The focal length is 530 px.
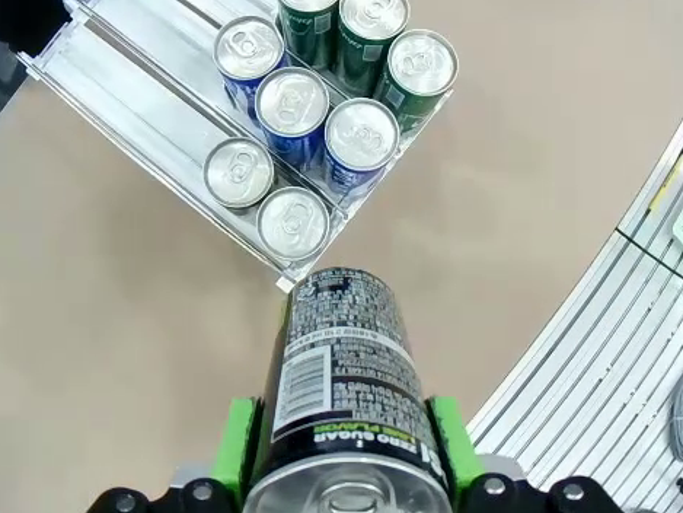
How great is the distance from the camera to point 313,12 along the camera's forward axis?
1.165 feet

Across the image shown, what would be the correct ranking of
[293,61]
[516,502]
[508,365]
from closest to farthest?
1. [516,502]
2. [293,61]
3. [508,365]

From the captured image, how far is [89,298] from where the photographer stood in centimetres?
48.1

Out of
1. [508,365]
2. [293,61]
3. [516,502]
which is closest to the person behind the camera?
[516,502]

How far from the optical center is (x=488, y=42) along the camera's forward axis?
1.653 feet

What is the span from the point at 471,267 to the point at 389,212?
9.6cm

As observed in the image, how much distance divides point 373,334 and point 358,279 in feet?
0.136

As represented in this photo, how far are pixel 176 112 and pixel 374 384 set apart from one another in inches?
16.72

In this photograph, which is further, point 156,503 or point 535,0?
point 535,0

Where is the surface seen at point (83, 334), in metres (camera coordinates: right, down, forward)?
(-0.259, 0.078, 0.480)

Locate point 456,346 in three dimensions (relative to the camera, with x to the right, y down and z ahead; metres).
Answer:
(0.112, 0.087, 0.497)

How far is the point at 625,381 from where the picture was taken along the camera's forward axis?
0.641 meters

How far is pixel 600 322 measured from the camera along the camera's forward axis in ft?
2.107

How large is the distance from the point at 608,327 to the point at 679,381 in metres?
0.163

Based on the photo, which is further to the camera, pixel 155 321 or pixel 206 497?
pixel 155 321

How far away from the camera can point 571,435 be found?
636 millimetres

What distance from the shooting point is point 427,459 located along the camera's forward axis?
0.375 feet

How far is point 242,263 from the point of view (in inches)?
19.26

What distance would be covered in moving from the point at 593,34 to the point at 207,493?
597mm

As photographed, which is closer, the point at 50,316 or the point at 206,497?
the point at 206,497

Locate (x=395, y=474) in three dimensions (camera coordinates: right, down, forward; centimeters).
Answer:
(1.2, 4.8, 10.9)

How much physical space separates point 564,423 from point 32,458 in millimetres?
657

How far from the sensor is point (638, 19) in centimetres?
51.5
